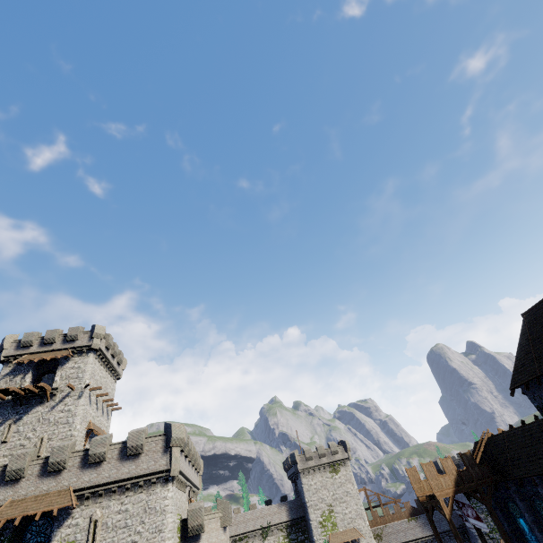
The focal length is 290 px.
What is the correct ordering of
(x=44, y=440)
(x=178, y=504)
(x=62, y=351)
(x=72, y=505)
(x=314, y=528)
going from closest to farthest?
(x=72, y=505)
(x=178, y=504)
(x=44, y=440)
(x=62, y=351)
(x=314, y=528)

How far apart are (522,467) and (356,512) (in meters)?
36.6

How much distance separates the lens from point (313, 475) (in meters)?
52.2

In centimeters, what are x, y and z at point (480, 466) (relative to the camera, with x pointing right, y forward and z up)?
(1837, 2545, -1716)

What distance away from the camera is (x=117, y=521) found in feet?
73.1

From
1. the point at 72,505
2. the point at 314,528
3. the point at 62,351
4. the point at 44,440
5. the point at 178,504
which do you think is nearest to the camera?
the point at 72,505

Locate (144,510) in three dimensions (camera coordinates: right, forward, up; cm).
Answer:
(-1010, 2283, -1900)

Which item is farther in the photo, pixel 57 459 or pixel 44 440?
pixel 44 440

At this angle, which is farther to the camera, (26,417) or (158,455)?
(26,417)

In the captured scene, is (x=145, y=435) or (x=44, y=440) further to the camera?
(x=44, y=440)

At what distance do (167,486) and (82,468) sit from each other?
718 cm

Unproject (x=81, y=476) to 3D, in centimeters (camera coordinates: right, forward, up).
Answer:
(-1559, 2353, -1683)

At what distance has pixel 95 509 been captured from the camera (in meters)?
22.6

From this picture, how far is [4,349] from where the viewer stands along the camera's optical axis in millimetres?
34753

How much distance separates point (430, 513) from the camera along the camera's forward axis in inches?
980

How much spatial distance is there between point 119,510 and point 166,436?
5.67 m

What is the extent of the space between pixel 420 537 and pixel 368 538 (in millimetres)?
8983

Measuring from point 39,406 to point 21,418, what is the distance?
1.72m

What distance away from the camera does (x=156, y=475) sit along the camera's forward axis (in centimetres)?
2413

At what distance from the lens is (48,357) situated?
34.4m

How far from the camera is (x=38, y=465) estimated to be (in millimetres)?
23714

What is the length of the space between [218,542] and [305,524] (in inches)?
1271

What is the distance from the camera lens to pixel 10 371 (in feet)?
111
